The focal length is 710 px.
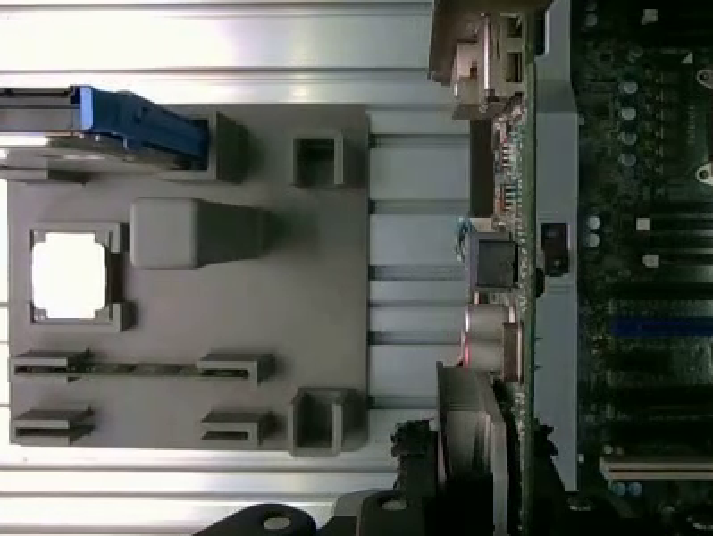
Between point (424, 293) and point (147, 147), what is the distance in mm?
181

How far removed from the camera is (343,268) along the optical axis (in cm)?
42.8

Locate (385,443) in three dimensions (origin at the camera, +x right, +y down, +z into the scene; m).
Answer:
(0.018, 0.108, 0.434)

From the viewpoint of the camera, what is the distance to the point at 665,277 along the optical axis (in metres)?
0.388

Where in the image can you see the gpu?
(503,259)

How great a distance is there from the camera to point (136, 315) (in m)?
0.444

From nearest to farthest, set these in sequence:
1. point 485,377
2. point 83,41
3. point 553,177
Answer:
point 485,377, point 553,177, point 83,41

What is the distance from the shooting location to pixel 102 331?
1.425 feet

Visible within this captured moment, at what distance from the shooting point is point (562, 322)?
25.2 cm

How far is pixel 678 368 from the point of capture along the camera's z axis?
0.392 metres

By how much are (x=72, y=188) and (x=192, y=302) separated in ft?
0.326

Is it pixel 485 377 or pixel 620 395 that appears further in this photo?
pixel 620 395

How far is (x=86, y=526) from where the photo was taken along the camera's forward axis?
465 millimetres

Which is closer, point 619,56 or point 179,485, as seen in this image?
point 619,56

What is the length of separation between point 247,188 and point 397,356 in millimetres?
136

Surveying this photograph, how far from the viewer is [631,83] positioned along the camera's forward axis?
0.378 m

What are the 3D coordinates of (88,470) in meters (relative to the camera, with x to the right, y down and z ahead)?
(-0.166, 0.127, 0.462)

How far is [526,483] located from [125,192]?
374 mm
